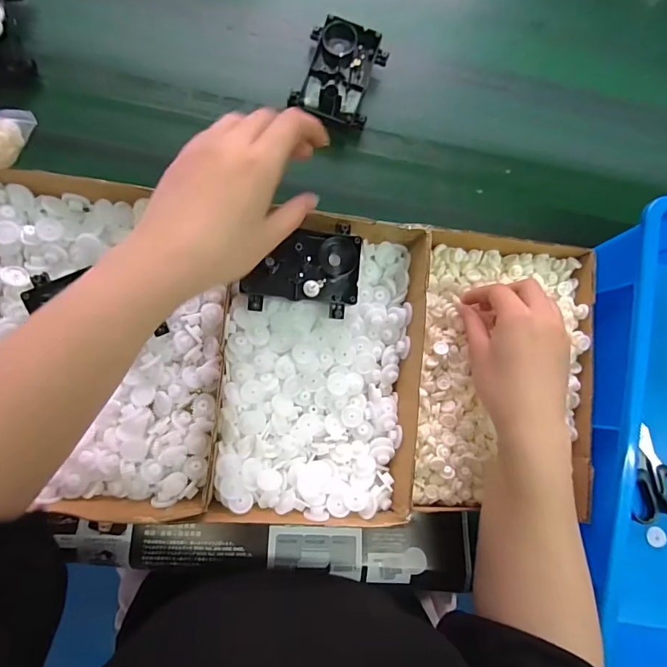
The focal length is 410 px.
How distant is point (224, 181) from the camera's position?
239 millimetres

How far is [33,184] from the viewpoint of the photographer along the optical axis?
0.334m

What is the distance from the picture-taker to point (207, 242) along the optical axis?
23.0 cm

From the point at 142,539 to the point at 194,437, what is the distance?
0.103 metres

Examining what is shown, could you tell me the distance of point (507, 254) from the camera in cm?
41.3

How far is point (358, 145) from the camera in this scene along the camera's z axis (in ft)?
1.480

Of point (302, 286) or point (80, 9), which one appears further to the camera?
point (80, 9)

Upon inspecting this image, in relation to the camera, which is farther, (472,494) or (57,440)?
(472,494)

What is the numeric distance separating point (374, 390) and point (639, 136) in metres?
0.485

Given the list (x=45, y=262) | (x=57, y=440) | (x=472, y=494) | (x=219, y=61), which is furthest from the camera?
(x=219, y=61)

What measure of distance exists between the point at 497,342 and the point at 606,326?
0.130 metres

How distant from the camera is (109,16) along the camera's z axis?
1.381ft

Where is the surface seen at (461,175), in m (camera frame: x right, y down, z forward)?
(0.134, -0.165, 0.450)

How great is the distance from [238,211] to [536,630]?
36.3cm

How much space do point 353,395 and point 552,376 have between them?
0.165 m

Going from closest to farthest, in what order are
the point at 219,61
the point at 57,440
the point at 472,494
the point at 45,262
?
the point at 57,440, the point at 45,262, the point at 472,494, the point at 219,61

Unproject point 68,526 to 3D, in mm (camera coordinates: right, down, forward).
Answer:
(-232, 169, 336)

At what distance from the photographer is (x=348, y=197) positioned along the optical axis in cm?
45.0

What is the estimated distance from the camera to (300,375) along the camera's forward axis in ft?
1.218

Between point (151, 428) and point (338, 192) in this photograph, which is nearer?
point (151, 428)

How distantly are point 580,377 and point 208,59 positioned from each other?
48.8 centimetres

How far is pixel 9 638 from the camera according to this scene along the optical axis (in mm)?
237

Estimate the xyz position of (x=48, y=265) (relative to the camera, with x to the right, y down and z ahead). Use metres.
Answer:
(-0.241, -0.056, 0.339)
